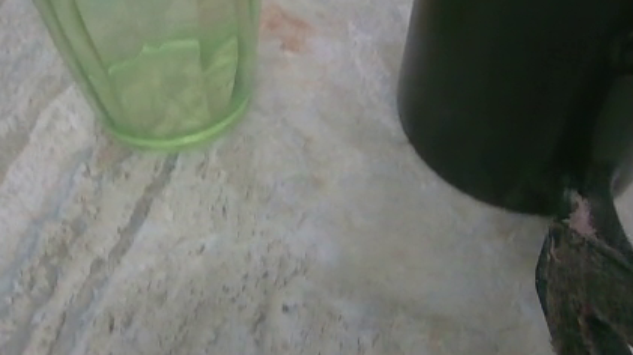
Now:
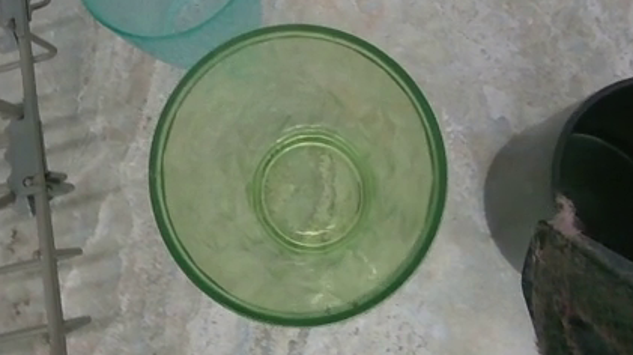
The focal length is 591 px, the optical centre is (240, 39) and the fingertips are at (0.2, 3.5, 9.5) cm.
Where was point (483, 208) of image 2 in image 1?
[396, 111]
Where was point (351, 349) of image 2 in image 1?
[187, 275]
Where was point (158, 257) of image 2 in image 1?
out of view
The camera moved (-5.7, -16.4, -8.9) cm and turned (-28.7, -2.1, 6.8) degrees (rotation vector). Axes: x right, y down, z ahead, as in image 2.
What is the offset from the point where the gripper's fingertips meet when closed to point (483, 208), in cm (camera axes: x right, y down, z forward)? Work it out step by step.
Same point in image 1: (396, 111)
Lens distortion: small
Corrected for the turn = (396, 111) rotated by (28.7, 2.1, -6.8) degrees = (422, -220)
Shift in y = -220 - 208 = -428 px
Pixels from centre = -220 - 39 = -259 px
Depth = (focal length · move down - pixels from centre · move ahead) / shift = (591 · (-16.4) - (-259) · (-8.9)) / (-428) = (-9692.4 - 2305.1) / (-428) = -11997.5 / (-428) = 28.0 cm
Right of the camera = (x - centre x) · depth / focal length = (483 - 240) · 28.0 / 591 = 11.5 cm
Down from the camera = (y - centre y) · depth / focal length = (208 - 39) · 28.0 / 591 = 8.0 cm
From the fingertips = (right, down, depth) - fingertips = (11.5, 8.0, 28.0) - (0.2, 3.5, 9.5) = (11.3, 4.5, 18.5) cm
Between the fingers? no
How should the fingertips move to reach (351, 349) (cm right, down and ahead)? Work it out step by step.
Same point in image 1: (187, 275)
Lens distortion: small
Corrected for the turn = (187, 275) rotated by (28.7, 2.1, -6.8) degrees = (221, -29)
Shift in y = -29 - 349 = -378 px
Pixels from centre = -29 - 39 = -68 px
Depth = (focal length · move down - pixels from centre · move ahead) / shift = (591 · (-16.4) - (-68) · (-8.9)) / (-378) = (-9692.4 - 605.2) / (-378) = -10297.6 / (-378) = 27.2 cm
Right of the camera ≈ 5.2 cm
Down from the camera ≈ 14.4 cm
From the fingertips = (right, down, depth) - fingertips = (5.2, 14.4, 27.2) - (0.2, 3.5, 9.5) = (5.0, 10.9, 17.7) cm
Between the fingers? no
